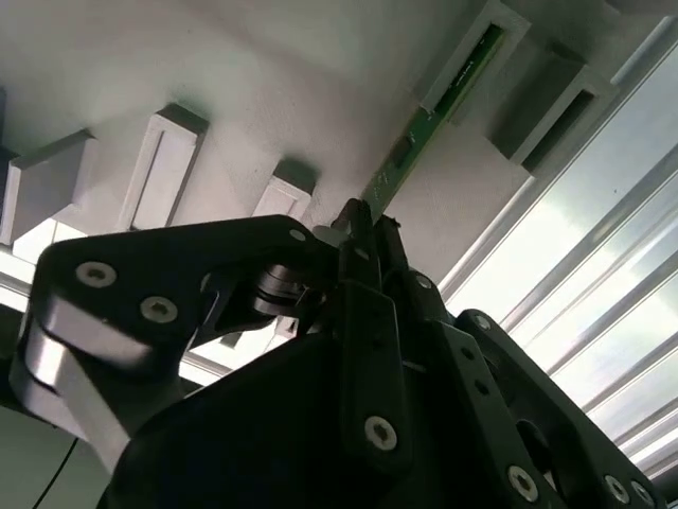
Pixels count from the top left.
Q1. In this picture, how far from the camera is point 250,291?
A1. 11.0 centimetres

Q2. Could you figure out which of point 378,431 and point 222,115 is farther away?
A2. point 222,115

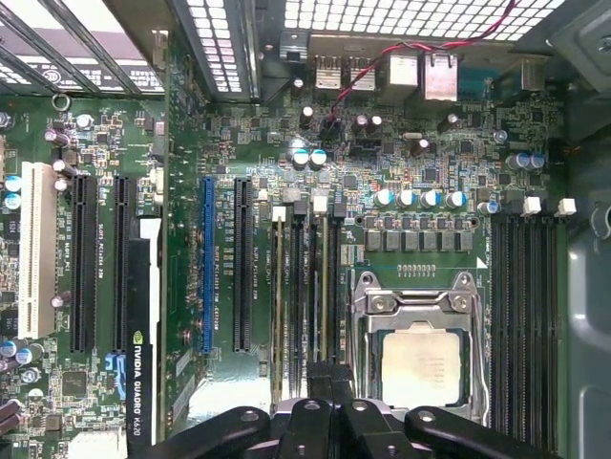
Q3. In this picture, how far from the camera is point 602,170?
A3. 19.6 centimetres

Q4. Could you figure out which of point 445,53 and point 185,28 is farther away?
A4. point 445,53

